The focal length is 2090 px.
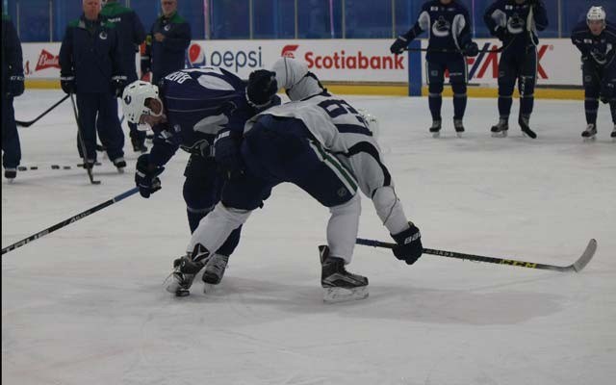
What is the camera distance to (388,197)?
7.21 m

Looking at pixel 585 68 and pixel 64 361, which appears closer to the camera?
pixel 64 361

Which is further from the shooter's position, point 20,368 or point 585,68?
point 585,68

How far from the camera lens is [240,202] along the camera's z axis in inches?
287

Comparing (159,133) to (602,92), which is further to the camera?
(602,92)

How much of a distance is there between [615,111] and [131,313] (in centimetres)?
1032

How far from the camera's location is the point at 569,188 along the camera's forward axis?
40.8 feet

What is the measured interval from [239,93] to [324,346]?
1542 millimetres

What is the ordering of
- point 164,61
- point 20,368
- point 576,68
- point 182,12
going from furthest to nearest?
point 182,12, point 576,68, point 164,61, point 20,368

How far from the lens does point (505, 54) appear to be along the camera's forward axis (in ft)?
58.5

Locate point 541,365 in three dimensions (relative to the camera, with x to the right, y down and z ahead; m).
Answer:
(0.63, 0.46, 5.60)

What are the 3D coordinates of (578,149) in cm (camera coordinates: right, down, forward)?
(207, -33, 1598)

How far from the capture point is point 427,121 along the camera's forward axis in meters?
20.7

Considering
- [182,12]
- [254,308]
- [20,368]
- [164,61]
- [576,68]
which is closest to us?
[20,368]

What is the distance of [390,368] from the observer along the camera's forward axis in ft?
18.5

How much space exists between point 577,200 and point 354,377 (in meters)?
6.27

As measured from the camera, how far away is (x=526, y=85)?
17.7 metres

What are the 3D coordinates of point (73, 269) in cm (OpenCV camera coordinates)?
(-97, 32, 870)

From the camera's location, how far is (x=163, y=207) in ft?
38.6

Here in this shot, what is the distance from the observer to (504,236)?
31.9 feet

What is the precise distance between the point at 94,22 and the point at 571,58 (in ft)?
34.3

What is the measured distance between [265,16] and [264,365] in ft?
89.8

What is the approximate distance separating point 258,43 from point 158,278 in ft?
70.0
